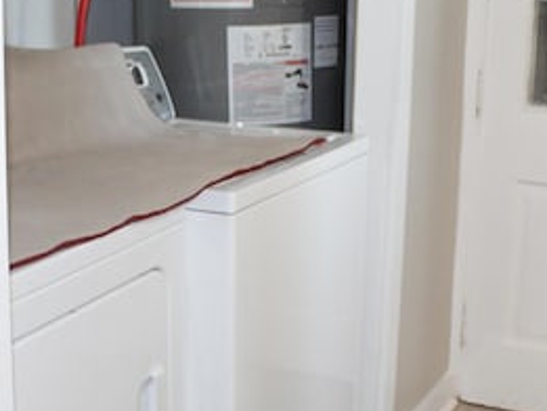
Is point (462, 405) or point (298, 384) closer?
point (298, 384)

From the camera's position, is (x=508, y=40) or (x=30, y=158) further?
(x=508, y=40)

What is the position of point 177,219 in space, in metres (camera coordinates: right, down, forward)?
(-0.16, 0.02, 1.82)

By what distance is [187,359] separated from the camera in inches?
75.0

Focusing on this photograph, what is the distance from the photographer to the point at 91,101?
221cm

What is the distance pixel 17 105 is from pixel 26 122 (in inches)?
1.4

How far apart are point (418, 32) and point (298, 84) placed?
359 millimetres

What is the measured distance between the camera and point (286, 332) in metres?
2.10

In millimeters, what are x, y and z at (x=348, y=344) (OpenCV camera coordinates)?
(161, 299, 2426)

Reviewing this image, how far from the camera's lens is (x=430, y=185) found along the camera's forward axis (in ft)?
9.02

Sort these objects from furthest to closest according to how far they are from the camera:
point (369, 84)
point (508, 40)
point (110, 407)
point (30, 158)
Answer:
point (508, 40) → point (369, 84) → point (30, 158) → point (110, 407)

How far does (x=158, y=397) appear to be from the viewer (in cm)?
180

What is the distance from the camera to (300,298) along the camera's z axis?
2.15 meters

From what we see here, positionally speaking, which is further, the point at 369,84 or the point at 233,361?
the point at 369,84

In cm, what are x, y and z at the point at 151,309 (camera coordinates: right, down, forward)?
(-19, 16, 176)

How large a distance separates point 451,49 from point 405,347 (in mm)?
733

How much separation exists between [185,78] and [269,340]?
2.84 feet

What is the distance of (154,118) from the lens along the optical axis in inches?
92.8

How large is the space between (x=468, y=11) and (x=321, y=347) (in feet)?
3.53

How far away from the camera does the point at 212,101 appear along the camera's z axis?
8.74ft

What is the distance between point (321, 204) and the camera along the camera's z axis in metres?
2.20

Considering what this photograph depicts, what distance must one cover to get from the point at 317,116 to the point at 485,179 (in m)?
0.51

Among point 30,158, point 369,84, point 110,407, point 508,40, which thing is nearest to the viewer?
point 110,407
